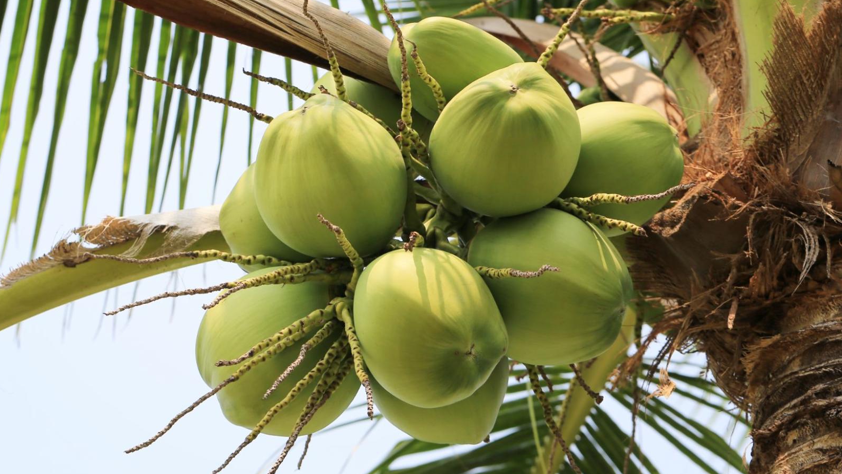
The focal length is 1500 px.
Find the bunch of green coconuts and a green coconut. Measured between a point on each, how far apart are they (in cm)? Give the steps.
Bunch of green coconuts: pixel (425, 238), depth ≈ 190.5 cm
Green coconut: pixel (561, 293), depth ≈ 176.5 cm
Difference across the image ≈ 16.0 cm
Depth difference = 190.5 - 176.5 = 14.0 cm
Distance = √(difference across the image² + depth difference²) = √(16.0² + 14.0²) = 21.3 cm
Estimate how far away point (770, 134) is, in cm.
213.2
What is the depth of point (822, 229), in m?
2.06
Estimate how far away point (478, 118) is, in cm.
176.6
